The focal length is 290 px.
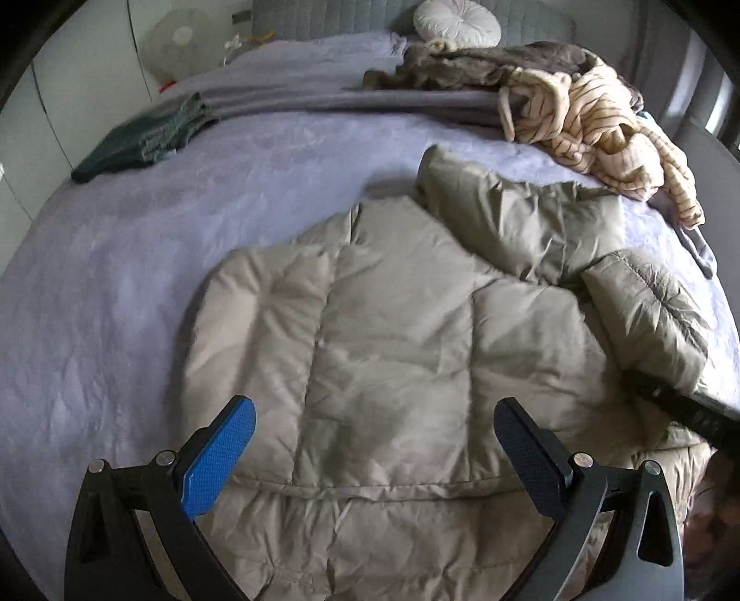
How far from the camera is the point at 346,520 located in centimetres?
13.2

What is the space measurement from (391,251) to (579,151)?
1.571 ft

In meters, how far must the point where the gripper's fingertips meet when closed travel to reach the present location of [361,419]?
0.032

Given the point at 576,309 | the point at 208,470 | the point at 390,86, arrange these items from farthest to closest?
the point at 390,86 > the point at 576,309 > the point at 208,470

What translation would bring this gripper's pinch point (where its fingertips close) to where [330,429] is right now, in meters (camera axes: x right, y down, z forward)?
(-0.022, 0.028, 0.018)

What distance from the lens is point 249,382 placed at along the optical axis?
0.155 meters

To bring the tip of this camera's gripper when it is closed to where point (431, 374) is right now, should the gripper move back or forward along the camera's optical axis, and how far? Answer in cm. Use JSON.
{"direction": "forward", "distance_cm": 3.4}

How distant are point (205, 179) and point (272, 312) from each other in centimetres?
27.7

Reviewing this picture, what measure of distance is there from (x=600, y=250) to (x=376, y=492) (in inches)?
11.01

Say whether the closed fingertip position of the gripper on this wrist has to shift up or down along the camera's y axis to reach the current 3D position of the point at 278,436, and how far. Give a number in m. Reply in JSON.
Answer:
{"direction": "down", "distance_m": 0.032}

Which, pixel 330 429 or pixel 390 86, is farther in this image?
pixel 390 86

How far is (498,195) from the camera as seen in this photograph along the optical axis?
20.4 centimetres

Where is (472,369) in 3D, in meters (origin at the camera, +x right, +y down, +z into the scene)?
(0.063, 0.032, 0.166)

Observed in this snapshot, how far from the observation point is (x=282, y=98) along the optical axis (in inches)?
16.63

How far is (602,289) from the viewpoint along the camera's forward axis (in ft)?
0.616

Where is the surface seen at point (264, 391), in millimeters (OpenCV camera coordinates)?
(-61, 44, 153)

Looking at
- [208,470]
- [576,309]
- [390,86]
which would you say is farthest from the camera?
[390,86]

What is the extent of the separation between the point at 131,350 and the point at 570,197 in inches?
18.73

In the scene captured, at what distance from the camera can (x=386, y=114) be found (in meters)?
0.415

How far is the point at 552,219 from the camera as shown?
217 millimetres

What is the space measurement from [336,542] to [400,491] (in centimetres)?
4.9

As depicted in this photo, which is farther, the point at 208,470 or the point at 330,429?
the point at 330,429

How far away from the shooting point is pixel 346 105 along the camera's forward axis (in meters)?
0.406

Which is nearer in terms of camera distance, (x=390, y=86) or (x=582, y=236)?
(x=582, y=236)

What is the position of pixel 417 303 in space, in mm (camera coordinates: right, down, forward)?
(31, -9, 184)

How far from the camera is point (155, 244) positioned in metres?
0.248

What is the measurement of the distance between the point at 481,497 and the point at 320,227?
23.1 centimetres
